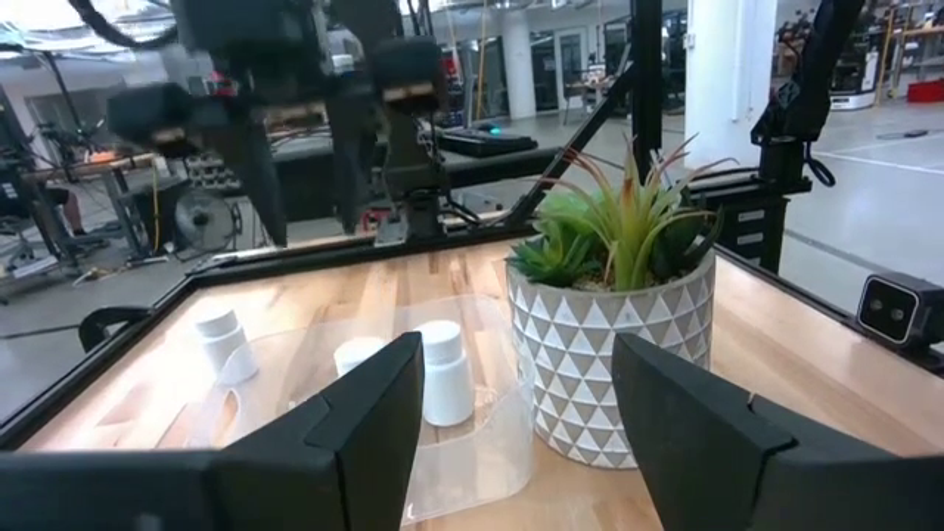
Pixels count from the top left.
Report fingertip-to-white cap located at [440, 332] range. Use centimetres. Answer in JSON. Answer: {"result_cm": 25.2}
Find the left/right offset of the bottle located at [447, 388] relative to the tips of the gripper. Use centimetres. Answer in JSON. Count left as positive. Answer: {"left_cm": 3.2}
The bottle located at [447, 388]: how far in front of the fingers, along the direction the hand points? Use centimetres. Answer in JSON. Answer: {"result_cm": 21.3}
